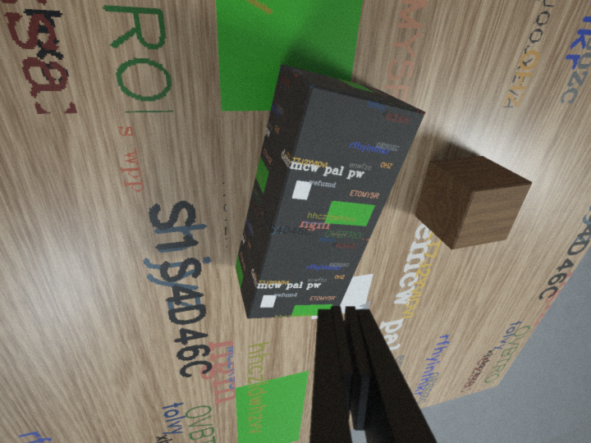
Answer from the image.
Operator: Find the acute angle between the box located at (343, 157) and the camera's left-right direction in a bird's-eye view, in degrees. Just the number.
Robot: 74
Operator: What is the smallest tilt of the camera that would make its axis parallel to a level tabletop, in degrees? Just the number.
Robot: 52
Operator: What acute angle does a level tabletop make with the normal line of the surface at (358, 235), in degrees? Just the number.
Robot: 90
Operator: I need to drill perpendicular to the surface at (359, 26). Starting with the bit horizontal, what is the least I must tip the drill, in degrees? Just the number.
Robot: 90
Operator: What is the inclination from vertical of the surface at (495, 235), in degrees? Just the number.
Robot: 90
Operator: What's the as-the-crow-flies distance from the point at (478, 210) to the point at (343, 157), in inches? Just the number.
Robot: 3.4
